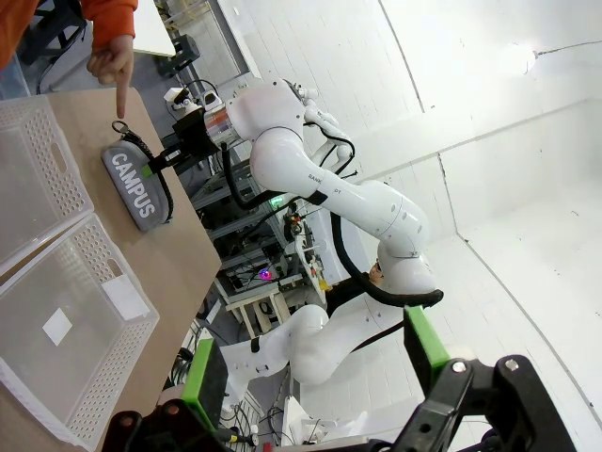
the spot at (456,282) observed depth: 3.5m
